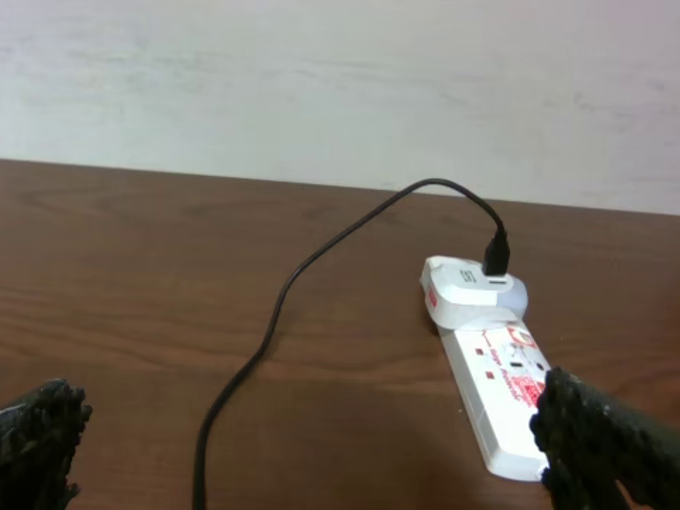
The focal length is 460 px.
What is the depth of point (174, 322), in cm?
36.1
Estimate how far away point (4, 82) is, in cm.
56.3
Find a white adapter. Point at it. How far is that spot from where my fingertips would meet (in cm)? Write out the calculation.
Where the fingertips would meet: at (296, 422), depth ≈ 9.5 cm
White adapter: at (476, 303), depth ≈ 32.4 cm
Ahead = object depth − fingertip depth = 32.4 − 9.5 = 22.9 cm
Right of the fingertips ≈ 12.7 cm
Down from the fingertips ≈ 0.1 cm
Total distance = √(ahead² + right² + down²) = √(22.9² + 12.7² + 0.1²) = 26.2 cm
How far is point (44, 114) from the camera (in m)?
0.581
